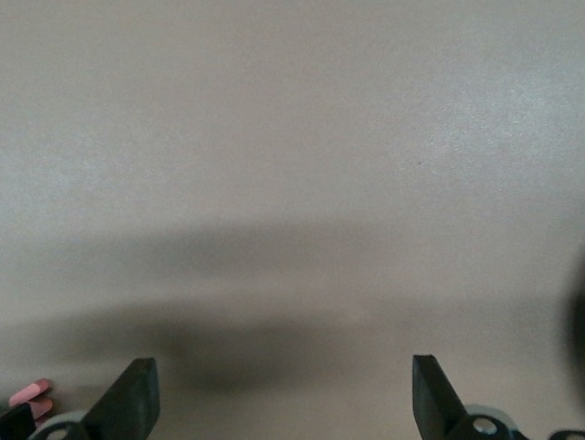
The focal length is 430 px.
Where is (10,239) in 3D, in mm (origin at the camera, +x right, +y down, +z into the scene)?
(-190, 13, 300)

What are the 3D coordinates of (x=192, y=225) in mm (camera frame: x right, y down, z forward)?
(-63, 3, 279)

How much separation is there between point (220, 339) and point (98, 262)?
3.75 inches

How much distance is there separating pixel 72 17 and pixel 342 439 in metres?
0.321

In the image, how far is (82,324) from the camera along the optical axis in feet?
0.973

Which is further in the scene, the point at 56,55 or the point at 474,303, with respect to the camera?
the point at 56,55

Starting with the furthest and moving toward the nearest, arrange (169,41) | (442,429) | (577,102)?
(169,41), (577,102), (442,429)

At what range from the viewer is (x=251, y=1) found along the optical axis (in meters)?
0.262

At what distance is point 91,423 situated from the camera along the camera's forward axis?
117 millimetres

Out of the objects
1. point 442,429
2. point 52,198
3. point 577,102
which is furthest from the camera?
point 52,198

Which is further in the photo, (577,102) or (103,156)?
(103,156)

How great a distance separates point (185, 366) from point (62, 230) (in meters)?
0.121

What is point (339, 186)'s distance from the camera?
0.862 feet

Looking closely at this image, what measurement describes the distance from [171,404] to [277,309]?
0.319 feet

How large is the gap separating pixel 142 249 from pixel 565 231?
0.854 feet

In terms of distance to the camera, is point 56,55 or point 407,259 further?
point 56,55

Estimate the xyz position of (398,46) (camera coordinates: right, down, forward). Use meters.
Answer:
(0.063, -0.103, 0.251)

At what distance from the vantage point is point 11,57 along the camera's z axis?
289 mm

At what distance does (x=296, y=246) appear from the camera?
10.62 inches

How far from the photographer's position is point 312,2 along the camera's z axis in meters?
0.257

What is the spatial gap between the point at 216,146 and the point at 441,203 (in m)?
0.142

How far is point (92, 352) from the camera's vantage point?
297 mm

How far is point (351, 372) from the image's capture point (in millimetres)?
271
